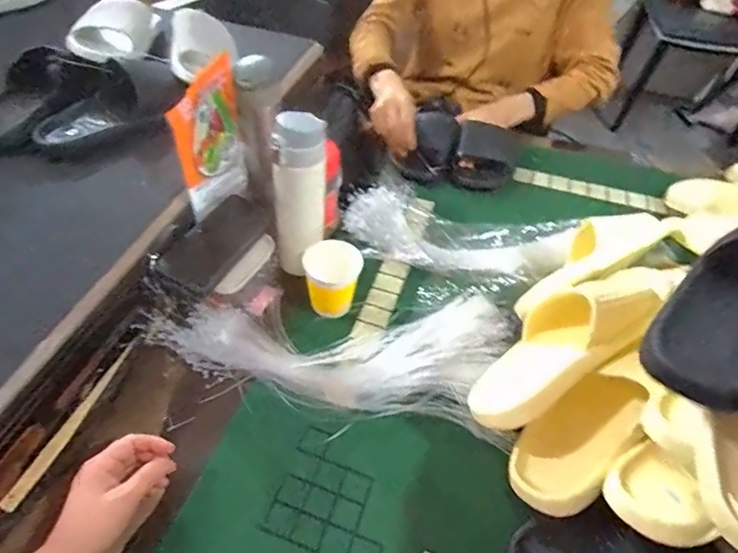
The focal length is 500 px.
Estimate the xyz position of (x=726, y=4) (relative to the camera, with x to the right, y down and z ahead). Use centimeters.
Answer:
(139.3, -106.5, 206.8)

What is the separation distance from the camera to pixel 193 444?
52.8 cm

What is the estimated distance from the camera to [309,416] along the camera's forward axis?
1.817 ft

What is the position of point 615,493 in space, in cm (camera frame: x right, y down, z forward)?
(21.7, 19.3, 46.1)

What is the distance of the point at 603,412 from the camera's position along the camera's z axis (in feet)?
1.701

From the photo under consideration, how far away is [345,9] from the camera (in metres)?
1.402

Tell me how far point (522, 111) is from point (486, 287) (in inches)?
16.77

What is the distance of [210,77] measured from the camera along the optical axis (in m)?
0.626

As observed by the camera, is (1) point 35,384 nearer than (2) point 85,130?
Yes

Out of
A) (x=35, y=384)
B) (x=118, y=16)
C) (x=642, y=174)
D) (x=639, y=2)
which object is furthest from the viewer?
(x=639, y=2)

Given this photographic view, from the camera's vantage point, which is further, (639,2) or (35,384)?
(639,2)

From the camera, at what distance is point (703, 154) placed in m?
2.316

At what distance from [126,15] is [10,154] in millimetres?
312

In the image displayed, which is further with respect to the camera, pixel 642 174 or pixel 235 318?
pixel 642 174

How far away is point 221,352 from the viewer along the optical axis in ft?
1.956

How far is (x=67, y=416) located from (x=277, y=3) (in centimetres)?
126.8

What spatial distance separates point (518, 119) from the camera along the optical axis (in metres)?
0.953

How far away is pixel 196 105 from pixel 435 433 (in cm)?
47.3

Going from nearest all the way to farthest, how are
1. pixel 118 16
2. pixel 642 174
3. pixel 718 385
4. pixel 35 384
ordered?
pixel 718 385 → pixel 35 384 → pixel 118 16 → pixel 642 174

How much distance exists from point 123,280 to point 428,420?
0.382 m

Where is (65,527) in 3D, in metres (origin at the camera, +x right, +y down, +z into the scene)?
(-0.262, 0.216, 0.412)

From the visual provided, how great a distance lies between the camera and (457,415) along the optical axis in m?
0.560

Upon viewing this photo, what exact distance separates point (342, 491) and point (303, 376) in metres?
0.136
